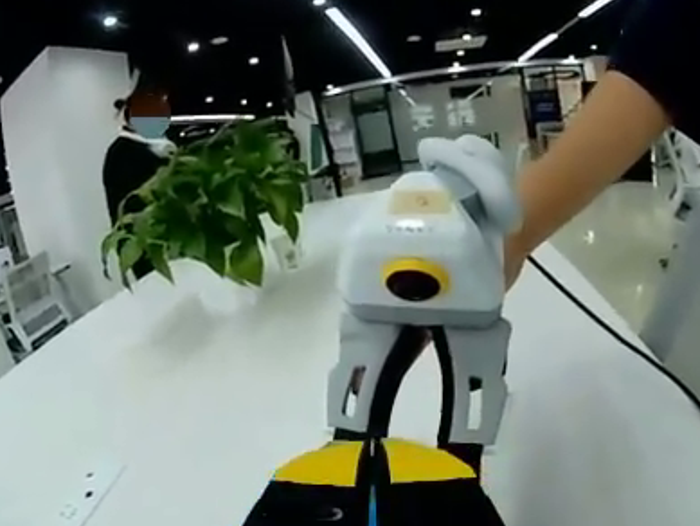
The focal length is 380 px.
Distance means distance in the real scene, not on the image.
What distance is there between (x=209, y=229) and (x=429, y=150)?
0.48 m

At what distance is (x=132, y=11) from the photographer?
8.138 ft

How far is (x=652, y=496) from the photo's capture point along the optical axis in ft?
0.54

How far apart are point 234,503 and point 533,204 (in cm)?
33.4

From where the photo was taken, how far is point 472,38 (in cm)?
490.6

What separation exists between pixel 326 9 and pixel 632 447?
447.3cm

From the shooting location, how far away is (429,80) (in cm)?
525.1

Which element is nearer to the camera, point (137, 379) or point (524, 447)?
point (524, 447)

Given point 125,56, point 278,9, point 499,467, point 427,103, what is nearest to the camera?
point 499,467

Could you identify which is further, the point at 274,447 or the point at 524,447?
the point at 274,447

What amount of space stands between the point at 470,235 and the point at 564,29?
20.764 feet

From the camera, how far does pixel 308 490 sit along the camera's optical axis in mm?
78

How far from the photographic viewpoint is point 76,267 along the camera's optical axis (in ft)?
7.88

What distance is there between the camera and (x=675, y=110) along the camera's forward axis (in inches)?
8.00

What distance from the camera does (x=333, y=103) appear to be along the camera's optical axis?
5.46 meters

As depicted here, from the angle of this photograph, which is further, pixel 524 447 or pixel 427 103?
pixel 427 103

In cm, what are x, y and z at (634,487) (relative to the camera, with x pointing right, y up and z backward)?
(20.5, -16.4, -18.1)

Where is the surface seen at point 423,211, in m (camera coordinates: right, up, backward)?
(0.029, 0.021, -0.148)

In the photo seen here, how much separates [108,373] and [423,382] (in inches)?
20.29

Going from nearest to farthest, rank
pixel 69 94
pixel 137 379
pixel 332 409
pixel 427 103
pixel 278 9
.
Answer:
pixel 332 409
pixel 137 379
pixel 69 94
pixel 278 9
pixel 427 103

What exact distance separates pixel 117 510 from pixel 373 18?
515.7 centimetres

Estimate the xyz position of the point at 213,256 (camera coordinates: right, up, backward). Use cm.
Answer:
(-21.6, 1.0, -57.4)

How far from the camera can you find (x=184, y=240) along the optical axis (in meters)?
0.56
